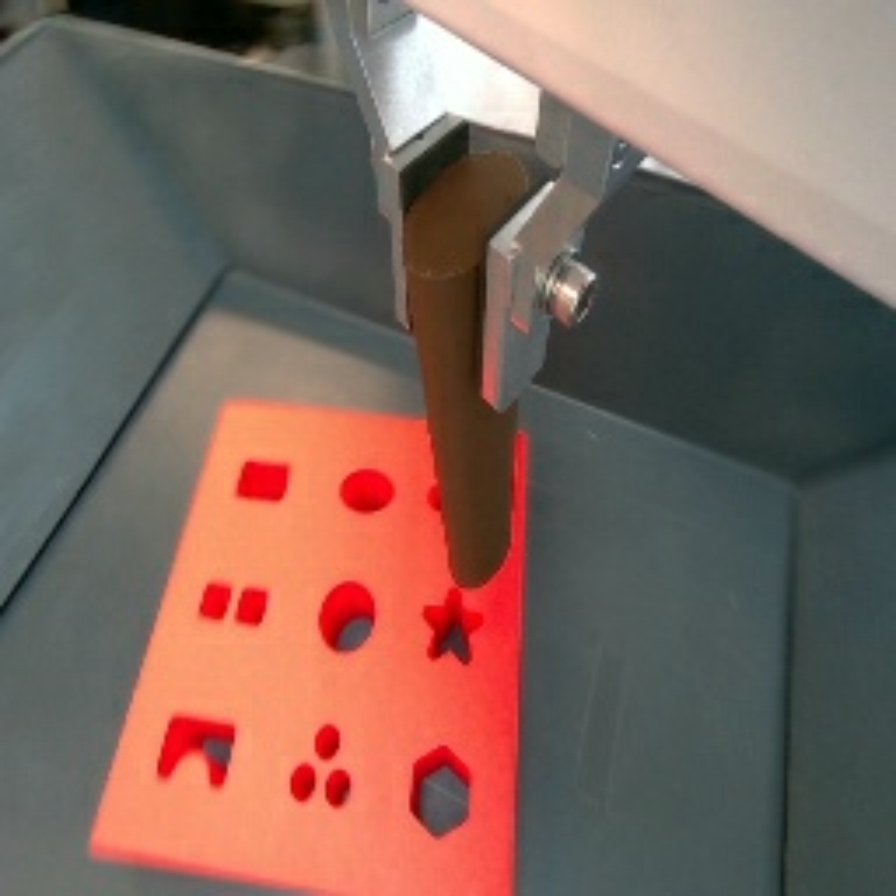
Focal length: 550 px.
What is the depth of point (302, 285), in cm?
51.8
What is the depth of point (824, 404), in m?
0.380
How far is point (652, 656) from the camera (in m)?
0.377
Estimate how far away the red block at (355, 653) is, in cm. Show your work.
True size ≈ 22.6 cm
Edges: (155, 627), (516, 675)
Apparent size = √((516 - 155)² + (675 - 627)²) = 364 px
Depth = focal length · true size / apparent size = 550 · 22.6 / 364 = 34.1 cm
